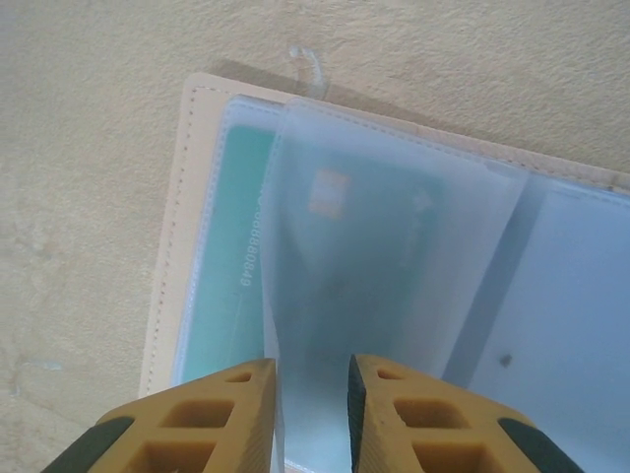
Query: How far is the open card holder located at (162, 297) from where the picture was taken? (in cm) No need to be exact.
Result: Roughly 12 centimeters from the viewpoint.
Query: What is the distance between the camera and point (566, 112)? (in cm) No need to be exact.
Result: Its depth is about 9 centimeters.
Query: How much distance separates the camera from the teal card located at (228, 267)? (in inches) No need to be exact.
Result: Approximately 4 inches.
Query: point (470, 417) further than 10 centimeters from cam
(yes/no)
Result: No.
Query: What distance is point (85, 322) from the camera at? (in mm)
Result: 129 millimeters, roughly.
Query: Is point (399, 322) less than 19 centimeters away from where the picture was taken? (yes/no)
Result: Yes.
